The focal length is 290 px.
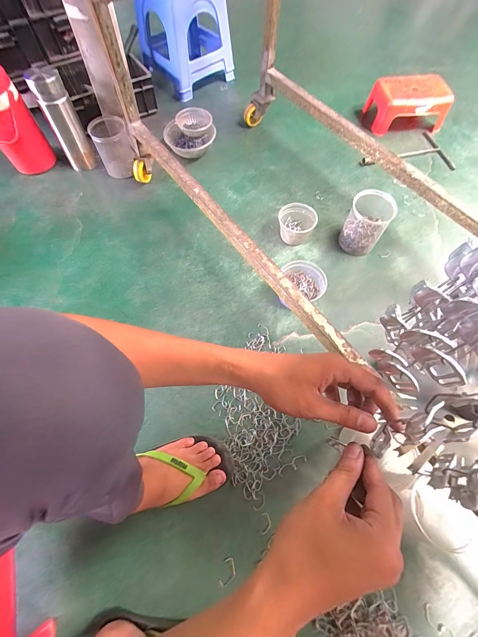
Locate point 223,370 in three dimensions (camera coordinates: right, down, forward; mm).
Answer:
(-17, 56, 311)

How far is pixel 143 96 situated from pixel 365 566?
134.7cm

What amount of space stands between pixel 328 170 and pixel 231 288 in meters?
0.550

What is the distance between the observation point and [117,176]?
3.149ft

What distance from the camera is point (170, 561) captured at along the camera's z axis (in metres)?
0.518

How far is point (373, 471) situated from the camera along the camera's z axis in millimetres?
259

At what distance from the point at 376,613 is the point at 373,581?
1.429 feet

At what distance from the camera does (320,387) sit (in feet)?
0.978

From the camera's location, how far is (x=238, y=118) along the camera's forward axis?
1.099m

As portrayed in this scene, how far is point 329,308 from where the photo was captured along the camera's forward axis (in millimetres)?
736

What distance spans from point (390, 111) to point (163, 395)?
112.0cm

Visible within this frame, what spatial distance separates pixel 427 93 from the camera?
0.937 m

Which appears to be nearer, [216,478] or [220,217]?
[216,478]

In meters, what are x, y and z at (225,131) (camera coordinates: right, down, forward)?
(-0.051, -0.716, 1.098)

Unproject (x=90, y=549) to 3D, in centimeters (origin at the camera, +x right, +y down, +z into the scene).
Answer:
(-27.2, 42.2, 52.5)

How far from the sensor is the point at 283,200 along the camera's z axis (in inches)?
35.39

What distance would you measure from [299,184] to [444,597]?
103.3cm

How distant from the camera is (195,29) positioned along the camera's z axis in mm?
1012

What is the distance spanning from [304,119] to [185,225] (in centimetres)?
62.2

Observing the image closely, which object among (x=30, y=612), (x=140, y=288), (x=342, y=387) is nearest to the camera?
(x=342, y=387)

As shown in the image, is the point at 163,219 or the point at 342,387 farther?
the point at 163,219

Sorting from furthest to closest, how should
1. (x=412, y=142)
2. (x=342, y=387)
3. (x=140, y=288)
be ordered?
(x=412, y=142) → (x=140, y=288) → (x=342, y=387)
